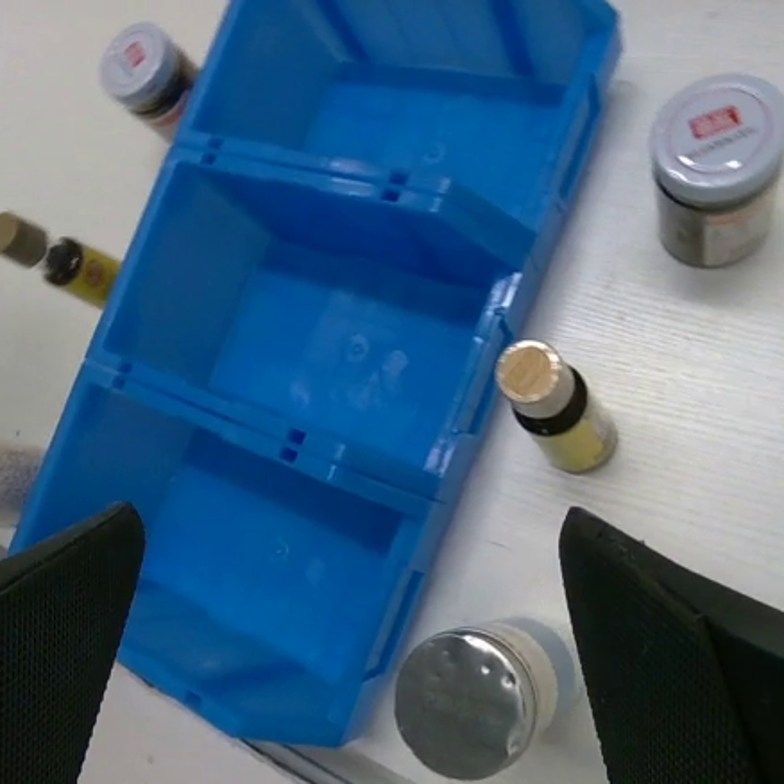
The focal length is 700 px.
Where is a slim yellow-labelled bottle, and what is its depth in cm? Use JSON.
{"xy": [555, 407], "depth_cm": 30.3}
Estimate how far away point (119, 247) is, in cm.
61.5
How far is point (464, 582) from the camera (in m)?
0.440
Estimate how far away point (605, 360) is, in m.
0.429
